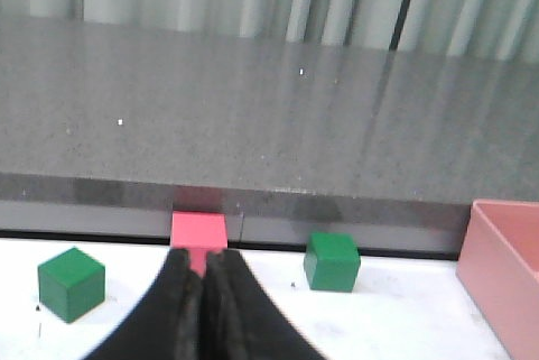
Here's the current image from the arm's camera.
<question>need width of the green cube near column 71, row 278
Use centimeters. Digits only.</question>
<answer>7</answer>
